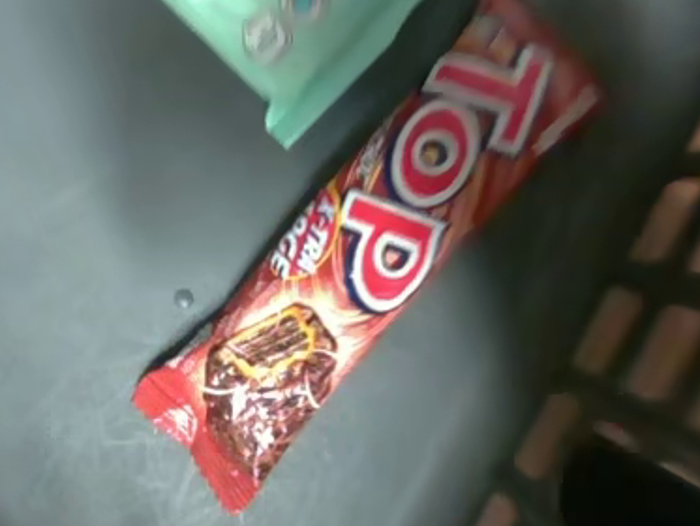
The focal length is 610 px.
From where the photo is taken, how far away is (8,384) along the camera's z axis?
188mm

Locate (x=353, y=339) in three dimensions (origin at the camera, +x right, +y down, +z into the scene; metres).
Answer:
(0.000, 0.023, 0.185)

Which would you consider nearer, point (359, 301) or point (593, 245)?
point (359, 301)

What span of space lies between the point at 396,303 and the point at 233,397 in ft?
0.19

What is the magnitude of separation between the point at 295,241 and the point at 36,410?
0.338 ft

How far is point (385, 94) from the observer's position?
19.4cm

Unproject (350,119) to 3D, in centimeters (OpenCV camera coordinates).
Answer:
(-0.1, -4.5, 19.3)

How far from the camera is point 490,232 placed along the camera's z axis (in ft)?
0.66

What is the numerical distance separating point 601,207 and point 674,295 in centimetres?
4.1

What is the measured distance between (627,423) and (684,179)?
7.5cm

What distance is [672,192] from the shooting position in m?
0.20

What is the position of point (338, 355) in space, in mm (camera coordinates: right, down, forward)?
(-4, 28, 185)

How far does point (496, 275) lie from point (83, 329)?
5.31 inches

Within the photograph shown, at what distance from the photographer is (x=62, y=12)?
177mm

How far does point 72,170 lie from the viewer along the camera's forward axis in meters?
0.18

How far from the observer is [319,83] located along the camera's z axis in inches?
7.06

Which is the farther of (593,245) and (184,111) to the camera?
(593,245)

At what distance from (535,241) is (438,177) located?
43 mm

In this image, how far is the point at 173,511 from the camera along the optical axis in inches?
7.93

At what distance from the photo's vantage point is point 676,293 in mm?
175
